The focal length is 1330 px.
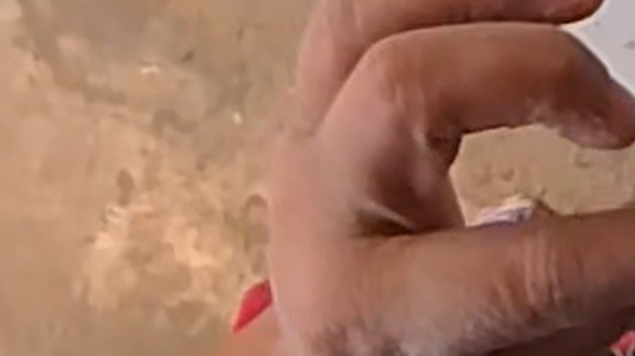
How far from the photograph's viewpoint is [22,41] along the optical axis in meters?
1.508

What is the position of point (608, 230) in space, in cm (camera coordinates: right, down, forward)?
(5.1, 0.9, 23.0)

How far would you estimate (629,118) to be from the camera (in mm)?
229

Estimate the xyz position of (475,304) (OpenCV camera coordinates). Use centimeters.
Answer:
(2.8, 2.2, 23.5)

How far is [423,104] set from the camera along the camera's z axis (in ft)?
0.725

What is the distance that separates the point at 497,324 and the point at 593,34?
1.025 feet

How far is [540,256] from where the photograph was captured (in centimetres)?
23.2

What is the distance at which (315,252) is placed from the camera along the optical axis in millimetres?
250

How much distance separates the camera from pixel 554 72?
219 mm

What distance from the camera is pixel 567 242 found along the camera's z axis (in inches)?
9.10

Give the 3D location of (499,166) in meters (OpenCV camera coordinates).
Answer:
(0.074, -0.005, 0.538)

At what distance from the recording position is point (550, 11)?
9.04 inches

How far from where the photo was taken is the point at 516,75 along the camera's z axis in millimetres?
219
